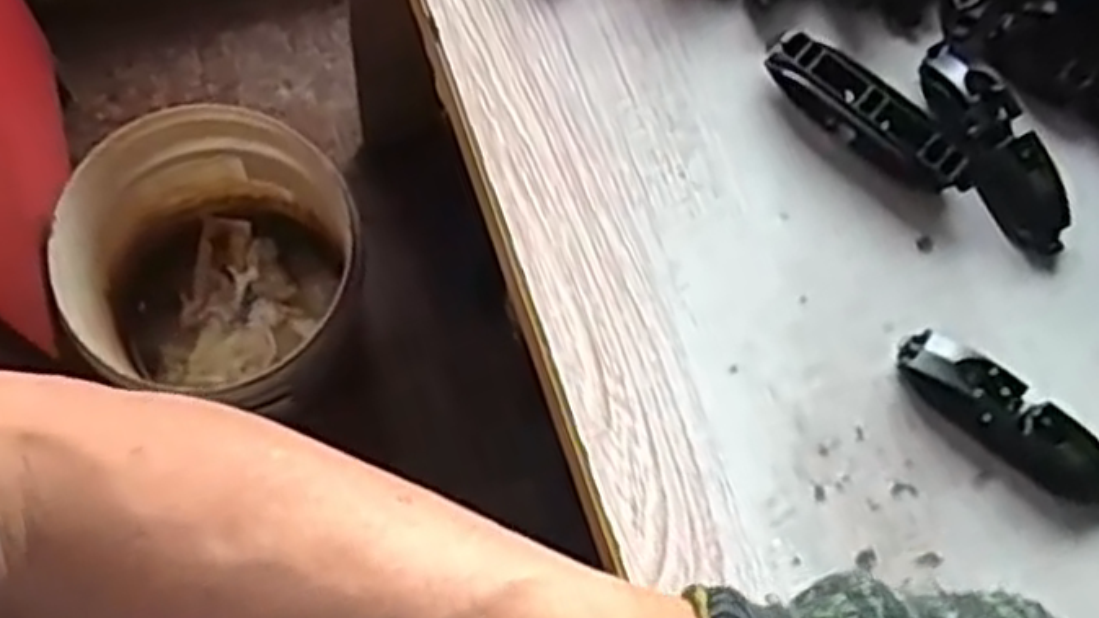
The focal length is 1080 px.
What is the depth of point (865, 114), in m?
0.37
